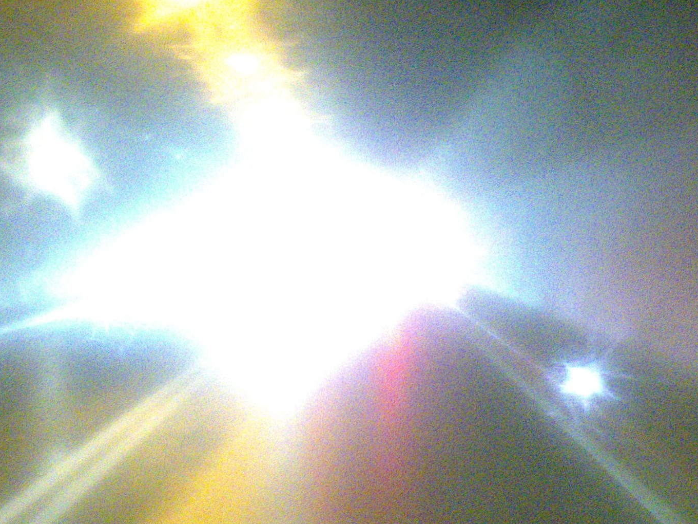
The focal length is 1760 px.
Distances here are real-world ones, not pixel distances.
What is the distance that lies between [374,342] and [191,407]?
56.1ft

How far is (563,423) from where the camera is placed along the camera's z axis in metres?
15.2

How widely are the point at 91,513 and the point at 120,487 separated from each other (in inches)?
32.5

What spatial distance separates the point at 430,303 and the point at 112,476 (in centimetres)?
2206

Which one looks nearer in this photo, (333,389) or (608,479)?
(608,479)

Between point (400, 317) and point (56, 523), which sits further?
point (400, 317)

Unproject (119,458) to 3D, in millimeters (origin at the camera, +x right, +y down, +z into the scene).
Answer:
(-1657, 1406, 12712)

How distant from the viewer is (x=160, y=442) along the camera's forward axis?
44.7ft

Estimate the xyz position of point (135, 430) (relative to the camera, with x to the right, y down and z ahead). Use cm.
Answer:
(-175, 137, 1442)

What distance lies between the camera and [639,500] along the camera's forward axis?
10.7 metres

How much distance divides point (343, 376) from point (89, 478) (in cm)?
2183

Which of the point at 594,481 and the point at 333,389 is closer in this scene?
the point at 594,481

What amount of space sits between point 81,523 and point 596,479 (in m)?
3.75

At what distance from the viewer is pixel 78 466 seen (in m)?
12.1

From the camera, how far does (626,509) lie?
34.0ft

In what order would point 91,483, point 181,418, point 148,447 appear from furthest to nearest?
point 181,418
point 148,447
point 91,483

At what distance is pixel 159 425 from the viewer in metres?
14.7

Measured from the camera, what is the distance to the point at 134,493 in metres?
11.5

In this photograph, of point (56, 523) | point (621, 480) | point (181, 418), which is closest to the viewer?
point (56, 523)

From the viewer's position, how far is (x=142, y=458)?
12652mm

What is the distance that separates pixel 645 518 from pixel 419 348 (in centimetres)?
2353

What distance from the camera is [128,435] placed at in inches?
557

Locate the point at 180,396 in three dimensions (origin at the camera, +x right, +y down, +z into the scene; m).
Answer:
(-1.71, 1.37, 17.95)
